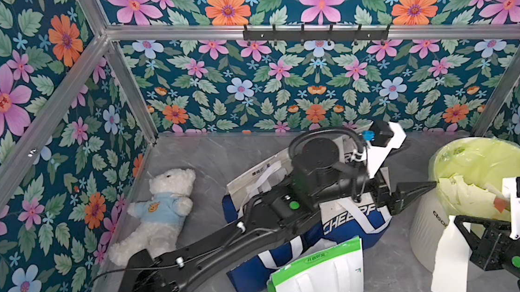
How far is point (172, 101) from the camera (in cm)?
115.5
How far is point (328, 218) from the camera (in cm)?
80.4
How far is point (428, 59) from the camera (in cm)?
104.1
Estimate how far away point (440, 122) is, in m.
1.225
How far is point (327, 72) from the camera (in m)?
1.077
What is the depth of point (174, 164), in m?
1.147
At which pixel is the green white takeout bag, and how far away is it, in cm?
(327, 289), 73.8 cm
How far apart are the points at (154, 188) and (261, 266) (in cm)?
43.2
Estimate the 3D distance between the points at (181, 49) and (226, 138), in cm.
34.7
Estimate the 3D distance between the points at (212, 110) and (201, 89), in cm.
9.3
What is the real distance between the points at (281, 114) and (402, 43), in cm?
45.3
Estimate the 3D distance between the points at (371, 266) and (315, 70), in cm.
61.0
